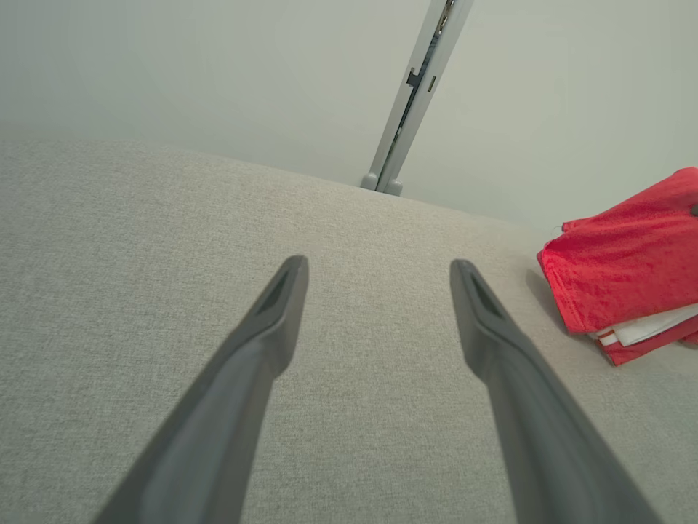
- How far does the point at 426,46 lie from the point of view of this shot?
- About 28.4 in
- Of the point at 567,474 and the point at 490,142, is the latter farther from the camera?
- Yep
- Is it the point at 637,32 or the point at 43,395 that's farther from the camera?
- The point at 637,32
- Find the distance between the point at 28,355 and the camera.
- About 8.3 in
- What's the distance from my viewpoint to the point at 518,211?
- About 39.9 in
